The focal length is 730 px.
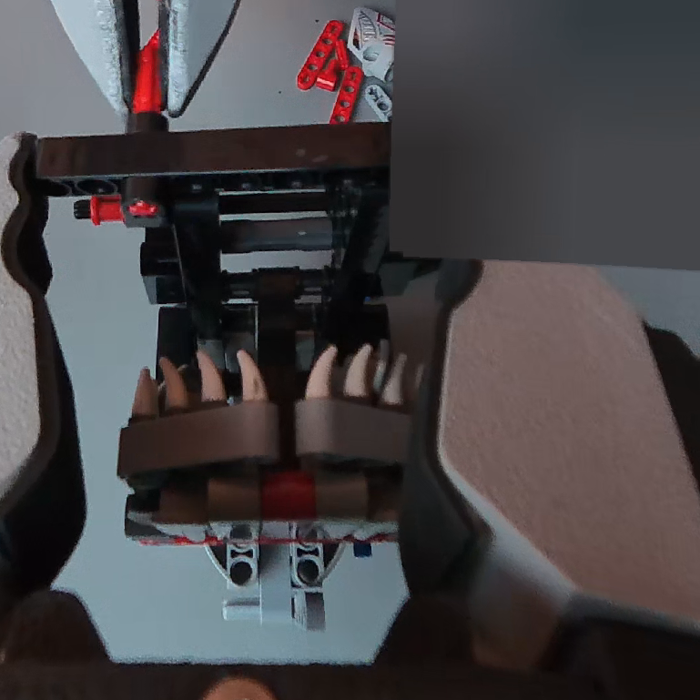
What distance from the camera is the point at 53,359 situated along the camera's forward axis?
8.3 centimetres

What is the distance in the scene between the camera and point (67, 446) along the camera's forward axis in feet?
0.253

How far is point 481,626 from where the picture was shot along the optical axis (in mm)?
79

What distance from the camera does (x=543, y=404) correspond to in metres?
0.085

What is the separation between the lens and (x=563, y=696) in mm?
60

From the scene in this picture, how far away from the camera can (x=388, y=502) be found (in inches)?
4.77

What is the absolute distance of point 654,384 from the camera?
8.8cm

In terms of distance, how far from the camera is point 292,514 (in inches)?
4.59

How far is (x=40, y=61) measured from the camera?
30.8 centimetres
